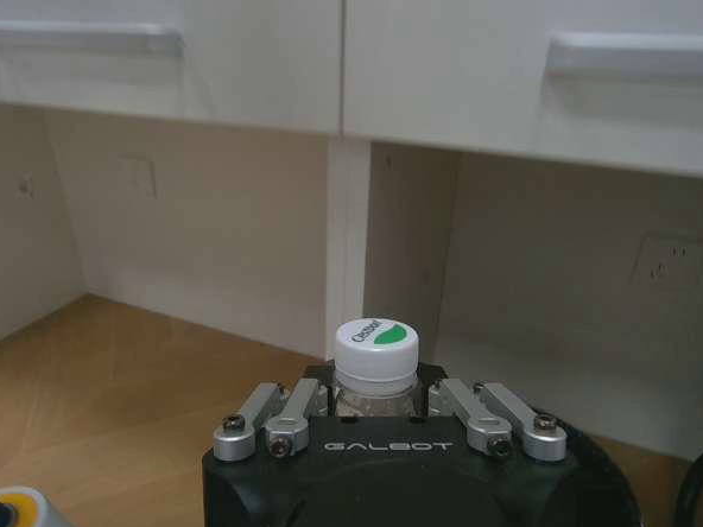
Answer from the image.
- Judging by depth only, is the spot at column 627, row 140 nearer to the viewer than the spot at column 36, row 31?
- yes
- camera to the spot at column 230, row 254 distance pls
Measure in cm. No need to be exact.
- 98 centimeters
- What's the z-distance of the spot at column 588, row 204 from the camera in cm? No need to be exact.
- 69 centimeters
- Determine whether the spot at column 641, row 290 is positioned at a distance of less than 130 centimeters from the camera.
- yes
